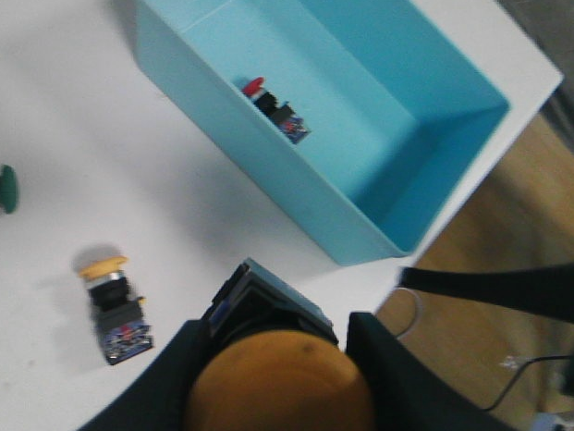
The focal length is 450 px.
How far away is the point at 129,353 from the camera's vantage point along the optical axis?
0.344 metres

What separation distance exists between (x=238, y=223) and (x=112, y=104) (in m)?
0.160

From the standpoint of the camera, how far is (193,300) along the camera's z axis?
40.1cm

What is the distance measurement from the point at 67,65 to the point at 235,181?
185 mm

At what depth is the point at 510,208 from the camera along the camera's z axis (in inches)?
63.10

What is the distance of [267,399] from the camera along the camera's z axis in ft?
0.253

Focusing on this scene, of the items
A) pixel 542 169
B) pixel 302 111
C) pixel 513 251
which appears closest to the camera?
pixel 302 111

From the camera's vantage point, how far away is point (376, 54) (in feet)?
1.713

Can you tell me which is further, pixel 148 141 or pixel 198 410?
pixel 148 141

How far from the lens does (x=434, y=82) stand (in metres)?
0.502

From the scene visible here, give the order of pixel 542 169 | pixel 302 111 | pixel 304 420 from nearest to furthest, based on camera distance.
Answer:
1. pixel 304 420
2. pixel 302 111
3. pixel 542 169

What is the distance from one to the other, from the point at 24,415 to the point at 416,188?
0.405m

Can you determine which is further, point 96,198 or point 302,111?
point 302,111

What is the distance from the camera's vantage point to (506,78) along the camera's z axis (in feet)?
2.105

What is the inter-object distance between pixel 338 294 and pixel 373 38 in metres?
0.289

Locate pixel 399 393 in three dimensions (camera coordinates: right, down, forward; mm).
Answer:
(18, 29, 75)

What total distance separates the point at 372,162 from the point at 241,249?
186mm

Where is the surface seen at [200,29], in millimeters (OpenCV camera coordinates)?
(-91, -195, 469)

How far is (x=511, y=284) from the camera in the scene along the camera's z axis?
0.170 metres

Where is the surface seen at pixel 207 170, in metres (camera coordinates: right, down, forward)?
(-0.077, -0.043, 0.437)

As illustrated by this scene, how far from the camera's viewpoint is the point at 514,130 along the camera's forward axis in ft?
2.022

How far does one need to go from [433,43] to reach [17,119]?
1.328 ft

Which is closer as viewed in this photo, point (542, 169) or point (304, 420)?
point (304, 420)
